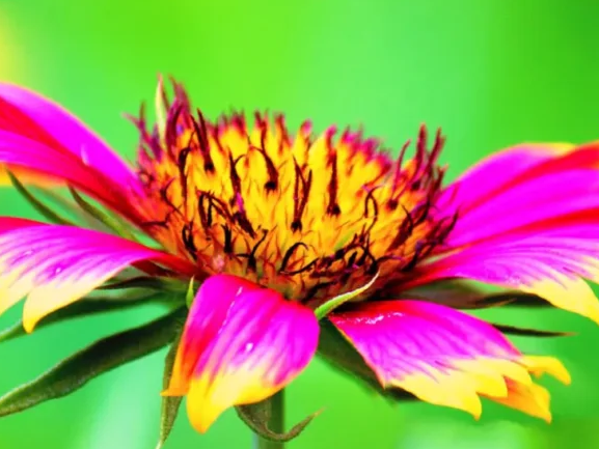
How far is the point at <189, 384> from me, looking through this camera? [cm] Approximately 11.1 centimeters.
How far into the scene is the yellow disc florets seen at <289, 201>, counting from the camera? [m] 0.131 meters from the camera.
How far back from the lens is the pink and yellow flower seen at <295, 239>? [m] Estimated at 0.129 meters.
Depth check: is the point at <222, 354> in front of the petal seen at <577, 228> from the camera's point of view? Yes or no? Yes.
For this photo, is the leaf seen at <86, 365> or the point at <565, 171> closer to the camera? Closer: the leaf seen at <86, 365>
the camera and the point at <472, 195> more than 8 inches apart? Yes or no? No.
